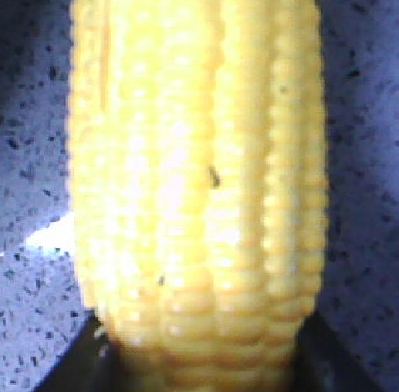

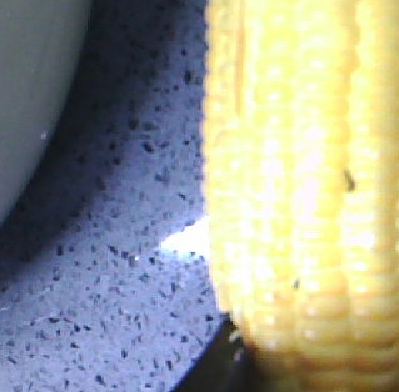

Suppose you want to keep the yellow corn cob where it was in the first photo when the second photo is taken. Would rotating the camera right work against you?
no
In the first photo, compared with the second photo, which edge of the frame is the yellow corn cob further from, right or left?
right
